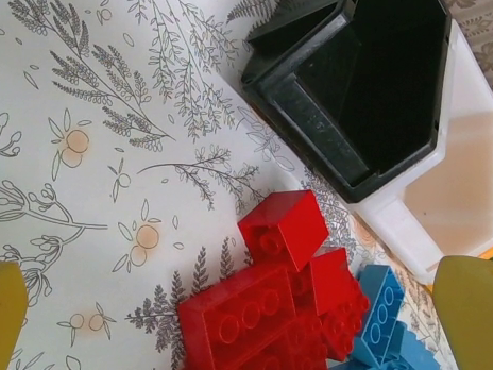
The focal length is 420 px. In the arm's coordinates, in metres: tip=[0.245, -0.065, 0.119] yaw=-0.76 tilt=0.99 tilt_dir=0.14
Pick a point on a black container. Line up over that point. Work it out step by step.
Black container: at (343, 72)
Going straight down, the gripper lands at: (47, 260)
Offset right in the image: about 0.234 m
Offset up in the image: about 0.144 m
Image right, in the arm's axes = (cos(yaw), sin(yaw)) = (cos(-0.76), sin(-0.76)) = (0.725, -0.689)
Image up, in the arm's axes = (-sin(yaw), cos(yaw)) = (0.689, 0.725)
Move = offset right * image right + offset up * image up = 0.234 * (0.725, -0.689) + 0.144 * (0.689, 0.725) = (0.269, -0.057) m
Goal = tip + move = (0.245, -0.065) + (0.269, -0.057) = (0.514, -0.122) m
Length of the move = sqrt(0.269^2 + (-0.057)^2) = 0.275 m
Lined up to begin with (within 0.02 m)? 0.275 >= 0.02, so no
